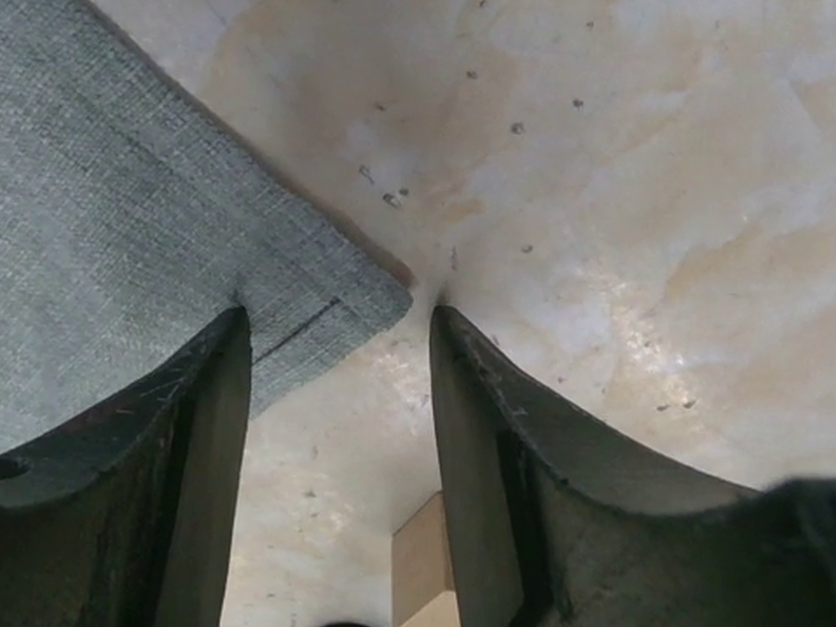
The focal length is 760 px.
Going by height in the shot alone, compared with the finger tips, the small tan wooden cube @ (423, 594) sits lower.
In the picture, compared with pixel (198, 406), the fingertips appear higher.
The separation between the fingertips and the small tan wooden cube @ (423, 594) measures 7.5 centimetres.
